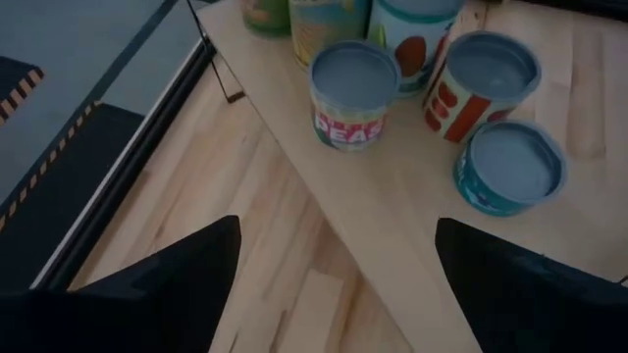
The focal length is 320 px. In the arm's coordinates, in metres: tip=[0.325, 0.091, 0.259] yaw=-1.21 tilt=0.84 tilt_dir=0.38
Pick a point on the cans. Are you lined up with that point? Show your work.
Cans: at (353, 93)
Where the gripper would land if lowered vertically: (332, 311)
Error right in the image ≈ 0.013 m
Error up in the image ≈ 0.114 m
Image right, in the arm's axes = (cos(yaw), sin(yaw)) = (cos(-1.21), sin(-1.21)) = (0.353, -0.936)
Image up, in the arm's axes = (-sin(yaw), cos(yaw)) = (0.936, 0.353)
Move = error right × image right + error up × image up = 0.013 × (0.353, -0.936) + 0.114 × (0.936, 0.353) = (0.111, 0.028) m
New position = tip + move = (0.325, 0.091) + (0.111, 0.028) = (0.436, 0.119) m
Length of the move = √(0.111² + 0.028²) = 0.114 m
Lined up (within 0.02 m)? 0.114 ≥ 0.02, so no
